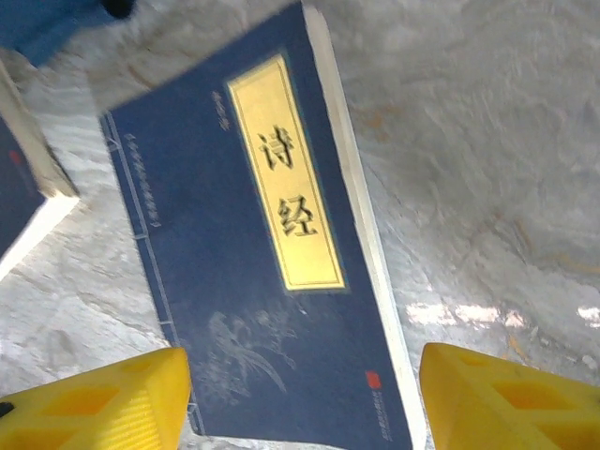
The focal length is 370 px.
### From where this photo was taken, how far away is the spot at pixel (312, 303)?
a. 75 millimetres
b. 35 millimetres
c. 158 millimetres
c

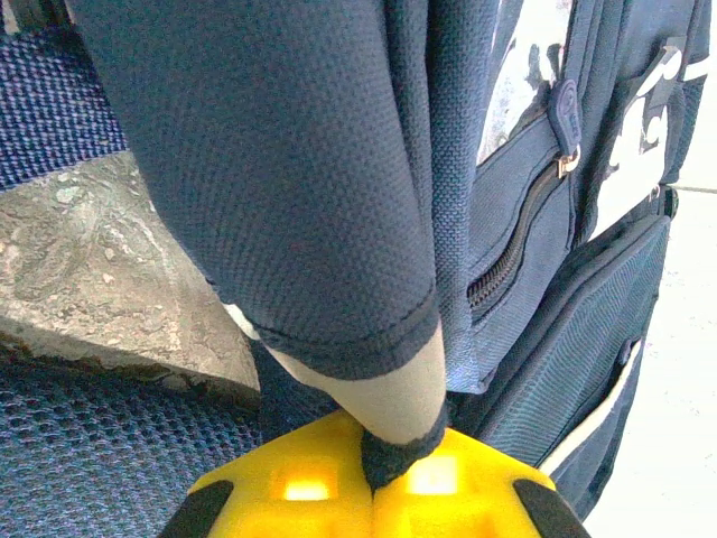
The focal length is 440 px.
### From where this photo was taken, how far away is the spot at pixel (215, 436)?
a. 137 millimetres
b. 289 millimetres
a

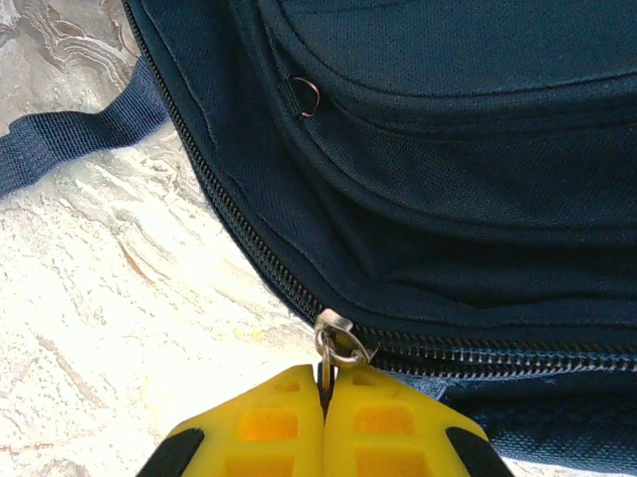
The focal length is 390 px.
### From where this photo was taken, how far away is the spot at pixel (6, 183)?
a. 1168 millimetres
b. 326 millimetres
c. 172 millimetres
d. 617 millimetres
c

